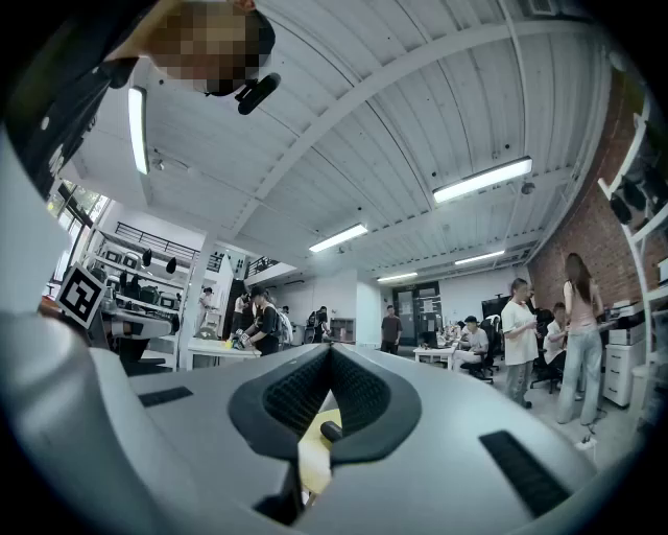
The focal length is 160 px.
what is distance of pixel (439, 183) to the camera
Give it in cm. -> 183.2
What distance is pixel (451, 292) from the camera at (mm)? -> 4596
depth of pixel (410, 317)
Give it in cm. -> 531.9
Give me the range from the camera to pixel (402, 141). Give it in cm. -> 138.5
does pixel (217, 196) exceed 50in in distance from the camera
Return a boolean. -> true
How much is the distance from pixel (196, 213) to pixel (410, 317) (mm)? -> 7063
